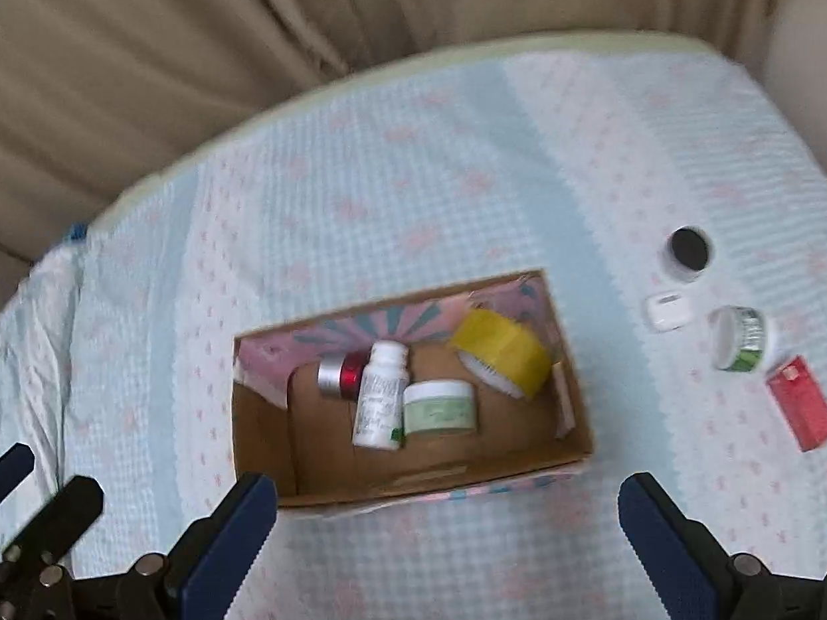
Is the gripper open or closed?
It is open.
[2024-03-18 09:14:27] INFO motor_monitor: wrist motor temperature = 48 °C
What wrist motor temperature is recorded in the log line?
48 °C
Work out which of the black-lidded jar at (x=687, y=253) and the green-and-white tub at (x=739, y=339) is closer to the camera.
The green-and-white tub.
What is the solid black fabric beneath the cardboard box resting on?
The fabric beneath the box is not solid black; it is a pale blue and white patterned cloth.
How far apart are the yellow tape roll at (x=502, y=348) and the green-and-white tub at (x=739, y=339) in real space, point to point?
24.6 cm.
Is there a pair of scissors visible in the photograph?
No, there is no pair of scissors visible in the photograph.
